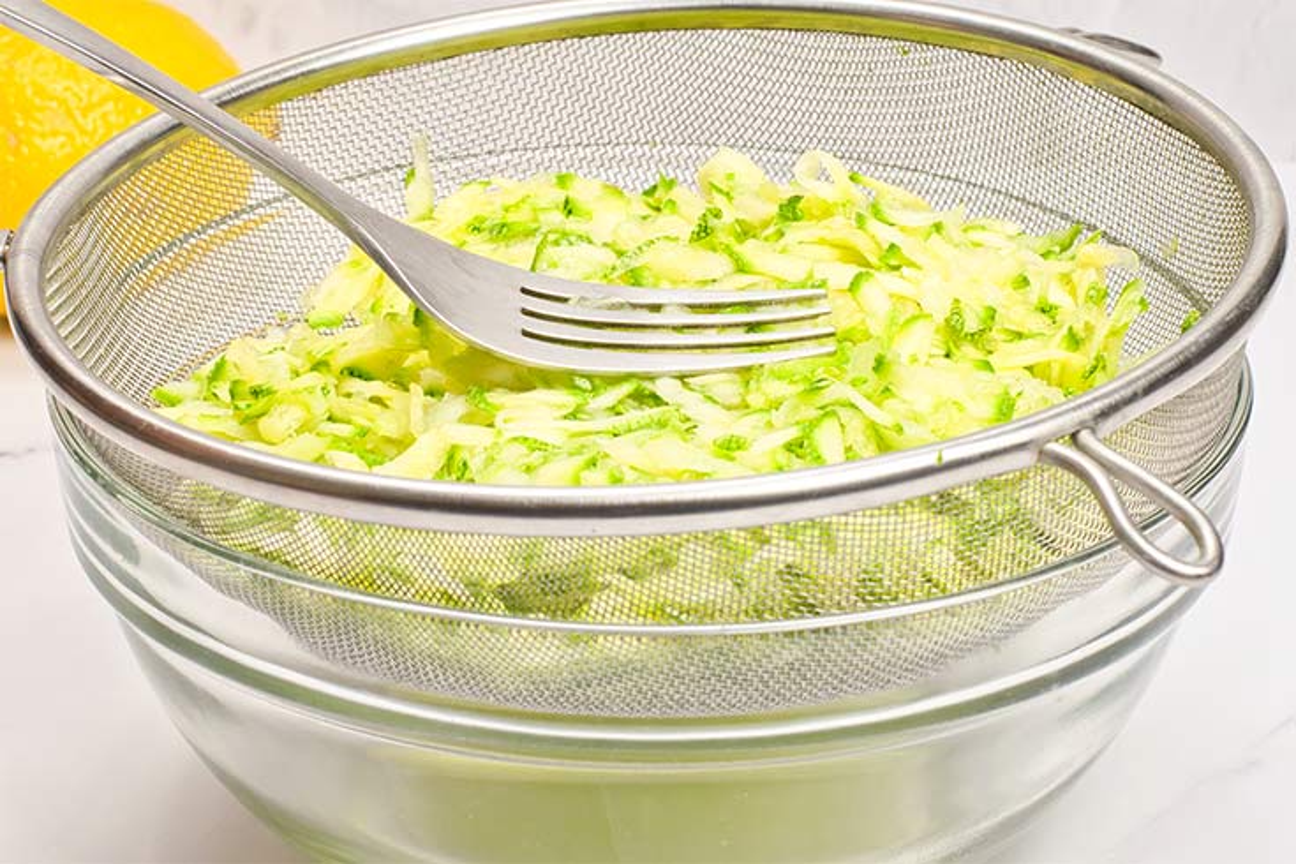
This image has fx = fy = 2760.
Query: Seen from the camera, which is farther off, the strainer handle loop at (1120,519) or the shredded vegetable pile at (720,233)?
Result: The shredded vegetable pile
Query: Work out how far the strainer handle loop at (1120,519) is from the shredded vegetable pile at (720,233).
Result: 13.0 centimeters
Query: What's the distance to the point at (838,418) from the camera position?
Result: 41.3 centimeters
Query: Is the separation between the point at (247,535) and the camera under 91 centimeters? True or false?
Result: True
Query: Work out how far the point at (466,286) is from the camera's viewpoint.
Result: 44.8 centimeters
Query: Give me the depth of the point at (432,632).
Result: 38.4 centimeters
